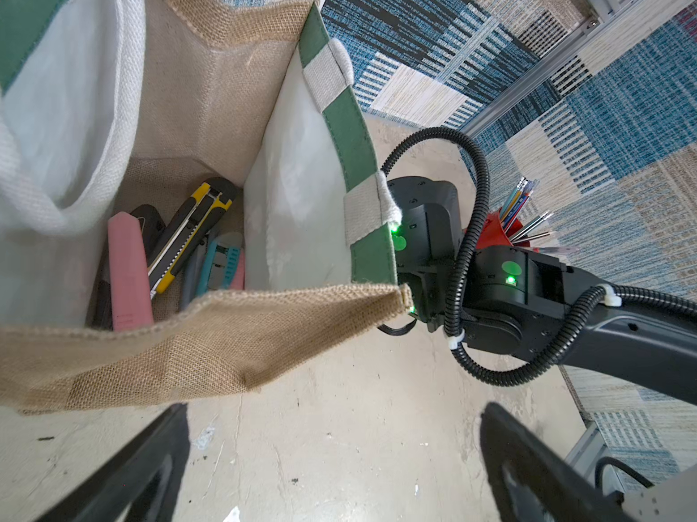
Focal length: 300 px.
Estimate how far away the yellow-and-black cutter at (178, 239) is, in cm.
31.7
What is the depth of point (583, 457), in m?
0.586
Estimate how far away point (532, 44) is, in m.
0.644
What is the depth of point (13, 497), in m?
0.206
